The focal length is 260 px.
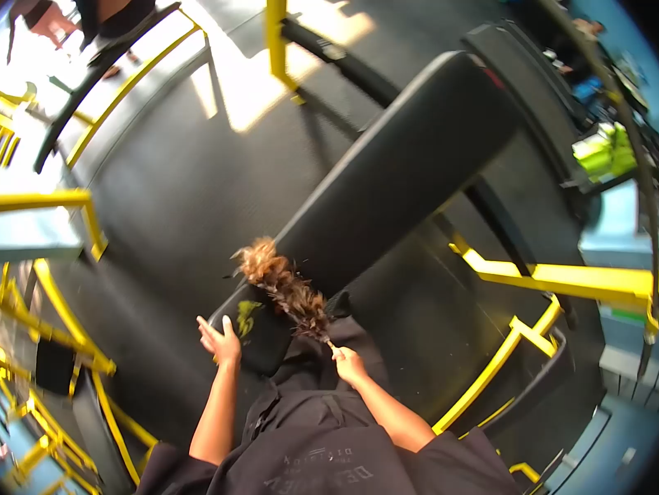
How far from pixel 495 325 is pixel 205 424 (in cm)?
172.2

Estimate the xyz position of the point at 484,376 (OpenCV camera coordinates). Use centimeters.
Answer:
(107.4, 87.3, 133.9)

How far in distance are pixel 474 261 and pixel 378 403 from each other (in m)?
0.840

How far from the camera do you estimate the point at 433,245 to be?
1346 millimetres

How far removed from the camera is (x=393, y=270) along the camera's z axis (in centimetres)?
127.9

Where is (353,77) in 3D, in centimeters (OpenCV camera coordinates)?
(7.2, -47.5, 59.7)

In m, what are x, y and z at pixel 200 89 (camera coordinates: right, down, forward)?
(-0.722, -0.906, 1.106)

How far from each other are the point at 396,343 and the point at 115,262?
1.677 metres

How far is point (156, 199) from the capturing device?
1.094m

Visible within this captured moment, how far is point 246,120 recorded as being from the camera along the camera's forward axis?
1.280 m

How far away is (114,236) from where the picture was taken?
1058 mm

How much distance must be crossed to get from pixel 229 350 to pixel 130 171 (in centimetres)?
119.6

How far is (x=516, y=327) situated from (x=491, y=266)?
919 mm

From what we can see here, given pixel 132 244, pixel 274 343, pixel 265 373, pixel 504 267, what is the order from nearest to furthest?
1. pixel 265 373
2. pixel 274 343
3. pixel 504 267
4. pixel 132 244

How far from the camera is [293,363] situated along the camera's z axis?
0.800 meters

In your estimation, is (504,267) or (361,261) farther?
(504,267)

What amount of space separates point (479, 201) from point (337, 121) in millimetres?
690

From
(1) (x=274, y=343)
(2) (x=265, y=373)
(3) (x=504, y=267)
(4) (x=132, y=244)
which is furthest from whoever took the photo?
(4) (x=132, y=244)

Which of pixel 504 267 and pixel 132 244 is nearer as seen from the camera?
pixel 504 267

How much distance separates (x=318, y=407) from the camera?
48.1cm

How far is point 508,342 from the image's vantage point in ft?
4.438

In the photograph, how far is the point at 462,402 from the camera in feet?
4.300
